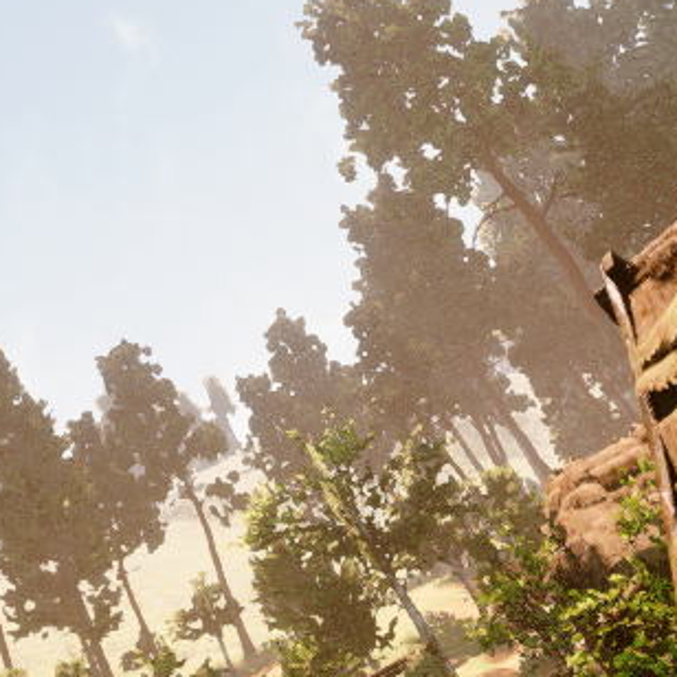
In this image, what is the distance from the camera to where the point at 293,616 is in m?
43.2

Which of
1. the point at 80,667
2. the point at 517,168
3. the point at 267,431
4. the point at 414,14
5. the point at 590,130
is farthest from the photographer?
the point at 517,168

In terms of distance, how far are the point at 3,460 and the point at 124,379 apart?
44.6ft

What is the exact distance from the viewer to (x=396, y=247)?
237ft

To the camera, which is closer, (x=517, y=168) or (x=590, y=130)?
(x=590, y=130)

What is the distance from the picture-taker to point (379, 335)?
65029mm

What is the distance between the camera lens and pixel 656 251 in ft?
31.8

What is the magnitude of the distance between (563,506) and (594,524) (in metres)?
1.55

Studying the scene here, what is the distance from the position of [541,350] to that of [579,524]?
159ft

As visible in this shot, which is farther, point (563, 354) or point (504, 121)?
point (563, 354)

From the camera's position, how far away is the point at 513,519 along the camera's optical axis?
1674 inches

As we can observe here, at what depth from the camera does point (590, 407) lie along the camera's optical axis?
237 feet

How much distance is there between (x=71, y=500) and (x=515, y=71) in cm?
4852

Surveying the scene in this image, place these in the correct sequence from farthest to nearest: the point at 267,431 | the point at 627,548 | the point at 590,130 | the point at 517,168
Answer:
the point at 517,168 → the point at 267,431 → the point at 590,130 → the point at 627,548

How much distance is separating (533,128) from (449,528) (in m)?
39.0

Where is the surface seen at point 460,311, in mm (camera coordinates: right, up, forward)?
(10762, 2719, 70733)

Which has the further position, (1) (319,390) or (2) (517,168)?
(2) (517,168)

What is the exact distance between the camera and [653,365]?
352 inches

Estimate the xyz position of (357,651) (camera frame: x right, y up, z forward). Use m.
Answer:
(0.54, -15.33, 35.71)

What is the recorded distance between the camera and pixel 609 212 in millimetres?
59024

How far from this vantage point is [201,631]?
5153 cm

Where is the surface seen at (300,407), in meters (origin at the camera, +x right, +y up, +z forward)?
(-4.44, -6.85, 71.12)

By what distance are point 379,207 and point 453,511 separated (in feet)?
144
